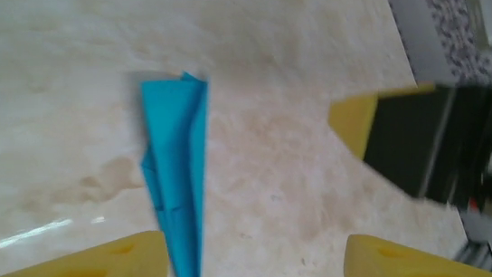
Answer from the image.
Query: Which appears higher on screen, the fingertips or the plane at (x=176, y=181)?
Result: the plane at (x=176, y=181)
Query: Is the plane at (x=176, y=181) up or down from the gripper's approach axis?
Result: down
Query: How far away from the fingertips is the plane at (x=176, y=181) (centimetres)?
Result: 19.5 cm
